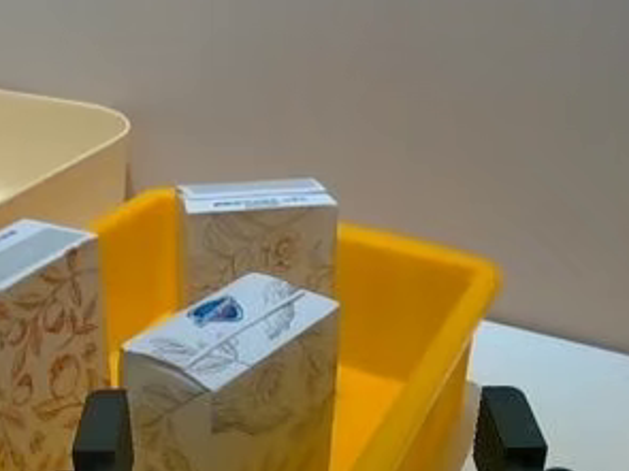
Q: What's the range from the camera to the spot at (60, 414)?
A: 288 millimeters
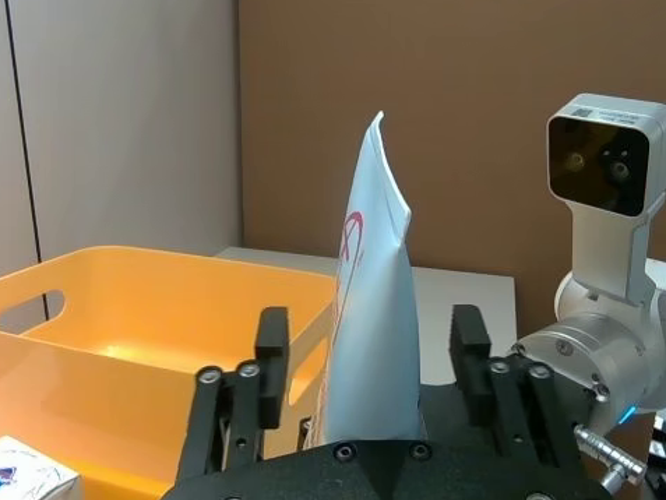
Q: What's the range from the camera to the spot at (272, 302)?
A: 561 millimeters
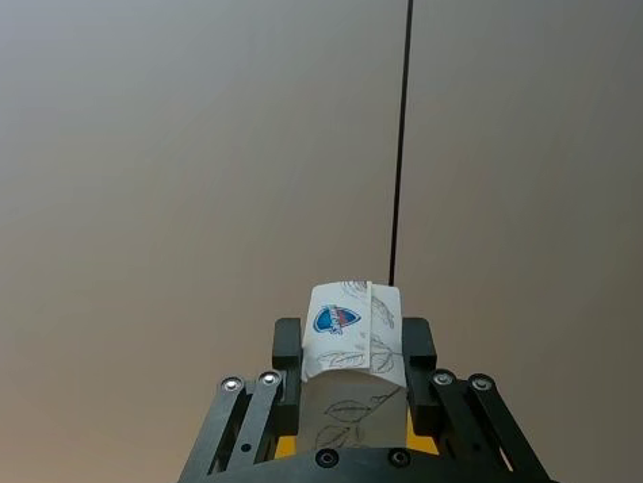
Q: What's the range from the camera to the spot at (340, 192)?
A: 433 millimeters
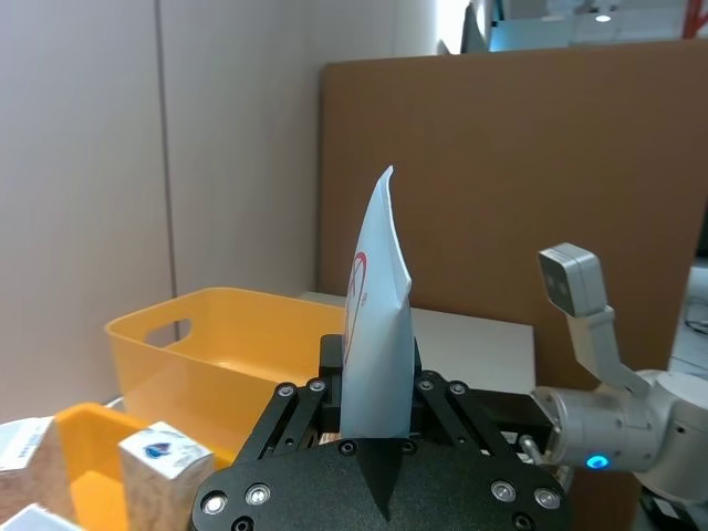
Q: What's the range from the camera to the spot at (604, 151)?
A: 743 millimeters
